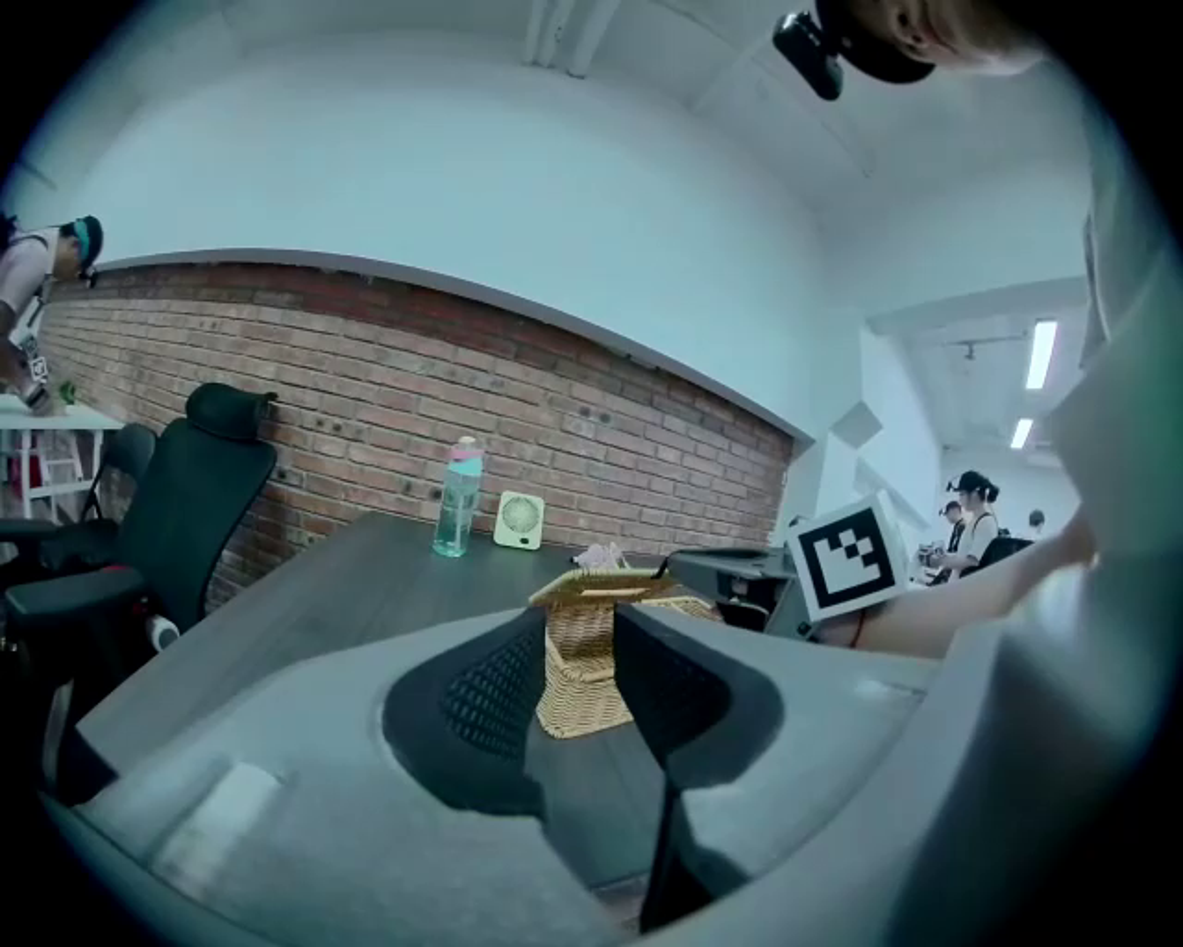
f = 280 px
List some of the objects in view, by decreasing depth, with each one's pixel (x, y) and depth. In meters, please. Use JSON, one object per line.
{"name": "white square fan", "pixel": [520, 516], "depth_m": 0.809}
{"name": "teal water bottle", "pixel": [464, 470], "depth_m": 0.592}
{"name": "wicker basket", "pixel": [581, 696], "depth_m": 0.220}

